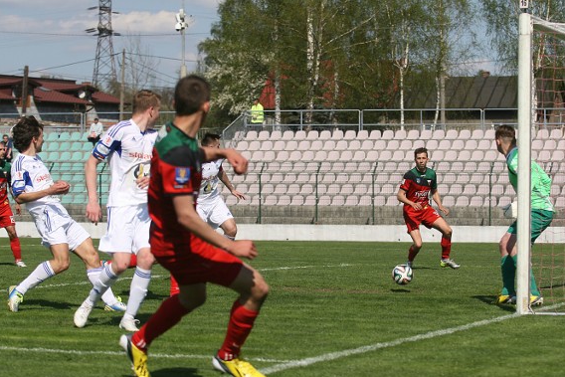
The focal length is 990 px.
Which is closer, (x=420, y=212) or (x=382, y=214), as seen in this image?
(x=420, y=212)

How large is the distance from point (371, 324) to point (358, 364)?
85.3 inches

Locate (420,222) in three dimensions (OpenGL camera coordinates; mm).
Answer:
(2216, -544, -15901)

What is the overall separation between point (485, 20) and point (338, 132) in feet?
59.0

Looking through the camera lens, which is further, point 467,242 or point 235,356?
point 467,242

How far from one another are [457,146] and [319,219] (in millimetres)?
5872

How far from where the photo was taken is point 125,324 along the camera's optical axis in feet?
27.4

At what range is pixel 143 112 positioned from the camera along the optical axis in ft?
29.0

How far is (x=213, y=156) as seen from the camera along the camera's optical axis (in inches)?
241

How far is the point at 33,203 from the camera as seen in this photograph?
9892mm

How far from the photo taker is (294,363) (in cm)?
683

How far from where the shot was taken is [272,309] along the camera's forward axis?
1010cm

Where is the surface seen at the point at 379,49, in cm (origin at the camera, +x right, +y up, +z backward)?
(454, 651, -4629)

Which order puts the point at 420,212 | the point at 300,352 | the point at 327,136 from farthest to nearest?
the point at 327,136, the point at 420,212, the point at 300,352

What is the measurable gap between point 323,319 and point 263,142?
83.9ft

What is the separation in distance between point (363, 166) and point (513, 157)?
66.7 feet

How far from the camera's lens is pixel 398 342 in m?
7.78

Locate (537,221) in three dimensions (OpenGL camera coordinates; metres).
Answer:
(2.74, -0.35, -10.60)

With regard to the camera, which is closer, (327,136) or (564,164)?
(564,164)

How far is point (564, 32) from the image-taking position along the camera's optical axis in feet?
34.8

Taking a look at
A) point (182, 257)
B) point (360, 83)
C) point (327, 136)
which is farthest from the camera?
point (360, 83)

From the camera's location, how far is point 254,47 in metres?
44.1

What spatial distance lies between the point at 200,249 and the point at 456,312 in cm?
463
